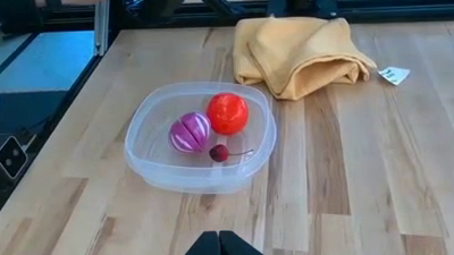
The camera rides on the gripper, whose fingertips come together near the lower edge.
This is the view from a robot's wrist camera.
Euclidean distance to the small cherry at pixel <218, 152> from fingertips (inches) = 13.6
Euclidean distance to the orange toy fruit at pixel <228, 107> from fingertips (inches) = 14.6
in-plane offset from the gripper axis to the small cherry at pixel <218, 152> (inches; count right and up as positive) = [1.1, -2.6]
